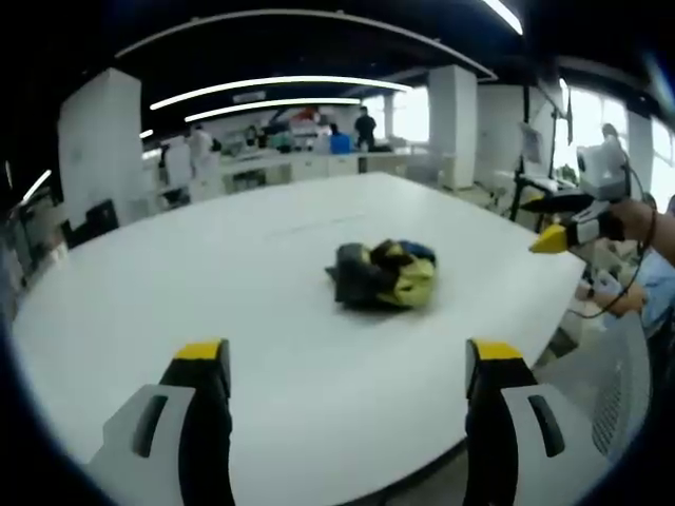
Prompt: Measure the straight-line distance from the spot at pixel (373,361) to the spot at pixel (158,320). Give it in cm. Leave out the unit.
Response: 36.8

Prompt: Please tell me the depth of the spot at pixel (172,323) as seen from the camera. Give it in cm. Leave out the unit.
Response: 28.4

Prompt: Tell me how far it is between the spot at pixel (261,361) and the spot at pixel (336,394). Give it in cm. Leave out the unit.
Response: 10.5

Prompt: Could you work out the distance between the spot at pixel (409,431) and the spot at pixel (172,323), in cm? Leave out the unit.
Response: 38.2

Prompt: between the spot at pixel (409,431) and the spot at pixel (261,361) which is further from camera
Response: spot at pixel (261,361)

Prompt: In this picture, how far from the camera is the spot at pixel (336,394), in cm? Leave out the unit.
Response: 20.8

Prompt: Camera distance of the spot at pixel (371,212), in cm? Leave out the unit.
Response: 69.8

